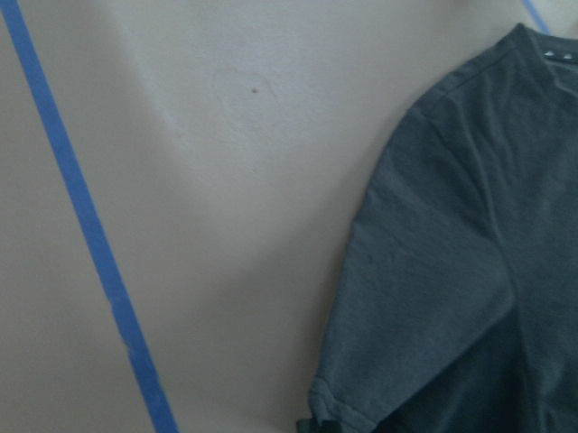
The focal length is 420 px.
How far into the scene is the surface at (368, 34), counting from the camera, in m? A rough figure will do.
0.32 metres.
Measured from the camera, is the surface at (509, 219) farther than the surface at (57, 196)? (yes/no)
Yes.
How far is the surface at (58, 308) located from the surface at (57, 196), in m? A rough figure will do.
0.06 metres.
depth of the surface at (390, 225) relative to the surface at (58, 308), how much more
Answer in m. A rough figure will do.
0.06 metres.
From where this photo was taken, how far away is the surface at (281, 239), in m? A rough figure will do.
0.25 metres.
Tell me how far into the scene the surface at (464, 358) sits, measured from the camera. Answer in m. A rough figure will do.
0.25 metres.
